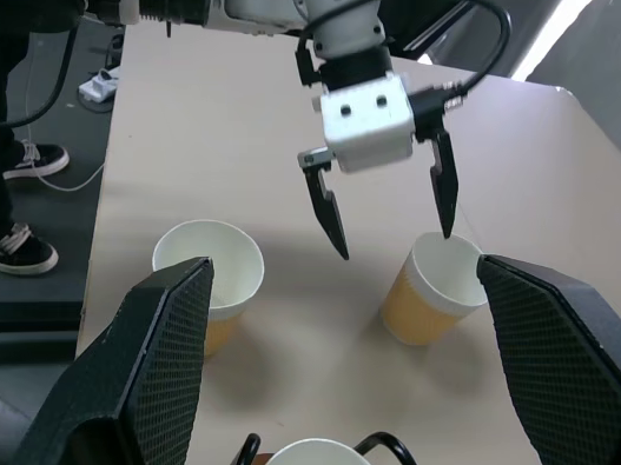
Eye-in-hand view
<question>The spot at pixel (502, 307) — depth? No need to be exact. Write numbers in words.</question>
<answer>ten centimetres</answer>
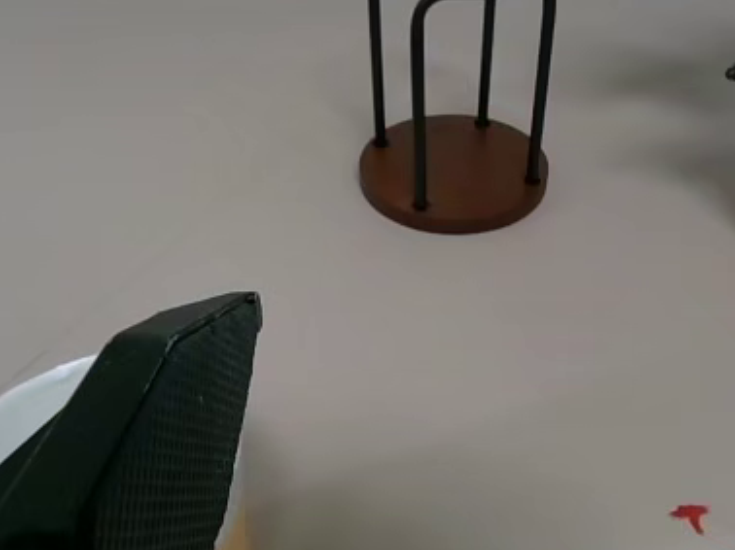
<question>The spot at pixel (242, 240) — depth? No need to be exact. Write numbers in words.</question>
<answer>thirty-nine centimetres</answer>
